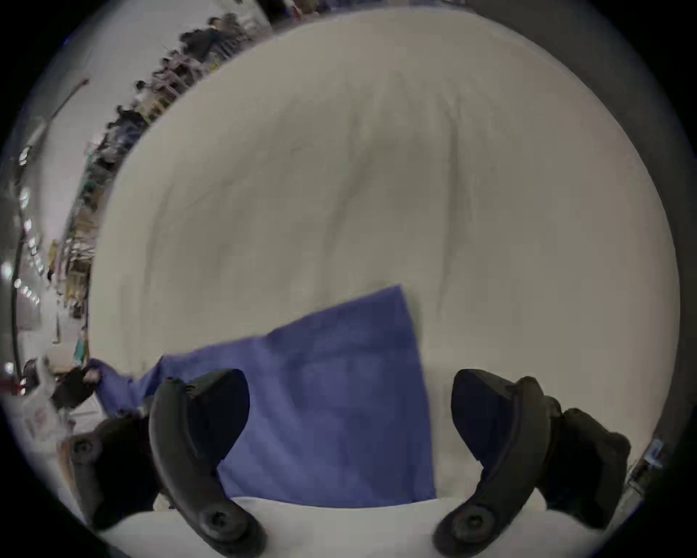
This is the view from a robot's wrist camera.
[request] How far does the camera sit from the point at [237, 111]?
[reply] approx. 52.4 cm
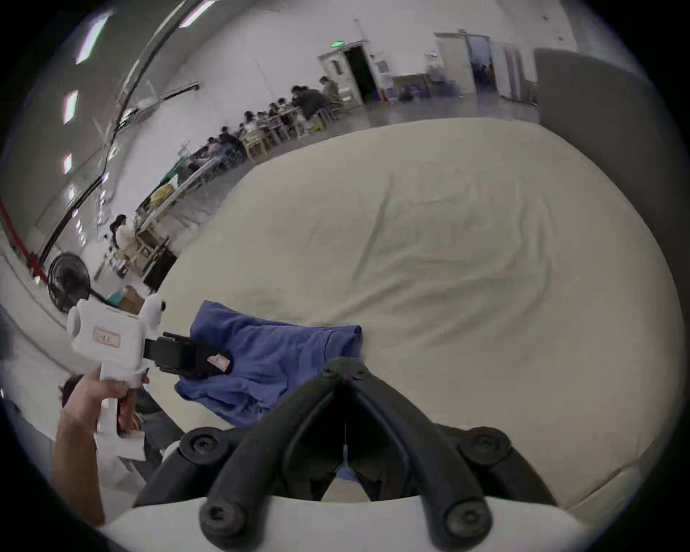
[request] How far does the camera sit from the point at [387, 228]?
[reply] approx. 41.5 cm
